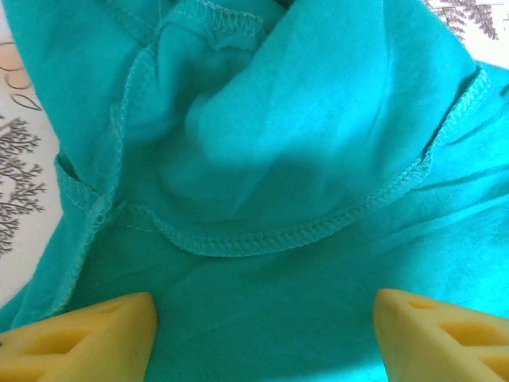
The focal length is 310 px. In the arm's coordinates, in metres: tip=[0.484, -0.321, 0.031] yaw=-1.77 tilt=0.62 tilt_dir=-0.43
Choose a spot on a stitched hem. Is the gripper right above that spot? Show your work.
Stitched hem: at (278, 239)
Where the gripper would land: (262, 303)
Error right in the picture ≈ 0.005 m
Error up in the picture ≈ 0.019 m
Picture right, in the arm's axes = (cos(yaw), sin(yaw)) = (cos(-1.77), sin(-1.77)) = (-0.198, -0.980)
Picture up, in the arm's axes = (-sin(yaw), cos(yaw)) = (0.980, -0.198)
Move = error right × picture right + error up × picture up = 0.005 × (-0.198, -0.980) + 0.019 × (0.980, -0.198) = (0.018, -0.009) m
Goal = tip + move = (0.484, -0.321) + (0.018, -0.009) = (0.502, -0.330) m
Distance to move = √(0.018² + (-0.009)²) = 0.02012 m
Lined up (within 0.02 m)? 0.02012 ≥ 0.02, so no
